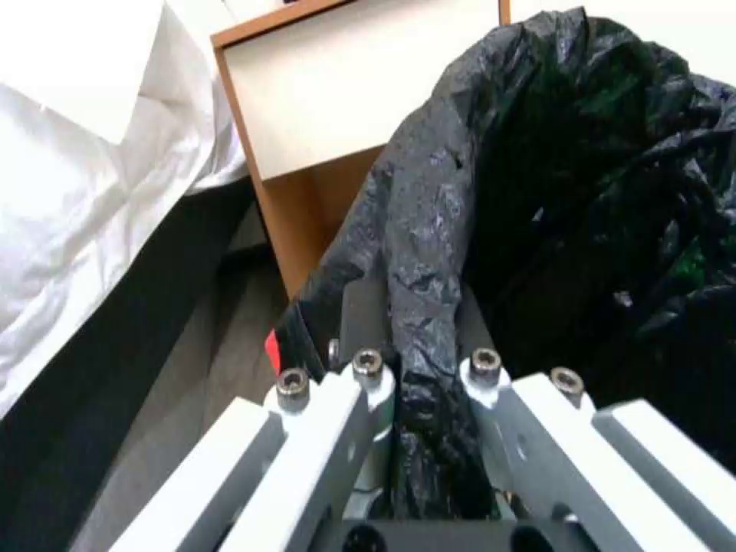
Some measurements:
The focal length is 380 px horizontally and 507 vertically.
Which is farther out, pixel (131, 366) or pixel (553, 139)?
Pixel (131, 366)
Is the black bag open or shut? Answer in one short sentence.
The black bag is open.
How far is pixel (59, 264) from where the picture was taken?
10.9 inches
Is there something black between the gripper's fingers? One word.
Yes
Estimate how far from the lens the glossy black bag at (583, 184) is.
7.1 inches
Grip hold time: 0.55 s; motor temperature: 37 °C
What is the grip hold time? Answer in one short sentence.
The grip hold time is 0.55 s.
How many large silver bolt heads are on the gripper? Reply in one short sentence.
There are four large silver bolt heads on the gripper.
